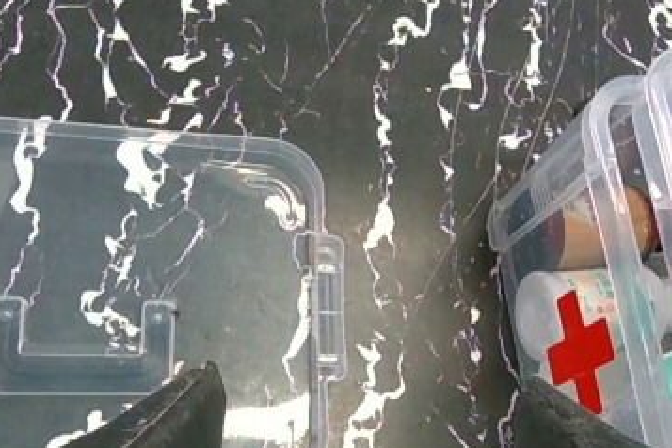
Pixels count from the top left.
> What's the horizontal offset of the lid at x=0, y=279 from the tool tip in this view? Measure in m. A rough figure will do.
Left by 0.17 m
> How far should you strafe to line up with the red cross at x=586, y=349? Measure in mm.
Right by 94 mm
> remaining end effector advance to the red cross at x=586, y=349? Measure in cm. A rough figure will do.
11 cm
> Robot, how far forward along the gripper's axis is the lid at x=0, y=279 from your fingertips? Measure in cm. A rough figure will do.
14 cm
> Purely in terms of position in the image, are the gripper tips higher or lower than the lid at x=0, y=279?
Lower
